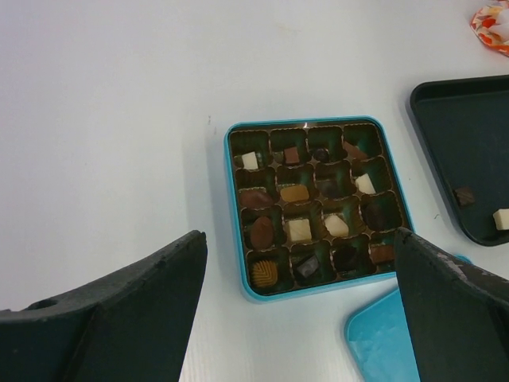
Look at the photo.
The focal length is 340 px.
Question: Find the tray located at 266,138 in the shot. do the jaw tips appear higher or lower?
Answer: lower

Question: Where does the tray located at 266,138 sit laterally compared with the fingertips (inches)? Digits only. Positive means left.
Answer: 1.5

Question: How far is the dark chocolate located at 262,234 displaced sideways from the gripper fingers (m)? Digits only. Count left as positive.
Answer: 0.041

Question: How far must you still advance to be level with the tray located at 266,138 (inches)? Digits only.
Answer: 8.0

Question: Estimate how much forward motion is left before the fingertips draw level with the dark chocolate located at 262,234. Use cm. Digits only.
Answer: 11.4

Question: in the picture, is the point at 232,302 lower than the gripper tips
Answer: yes

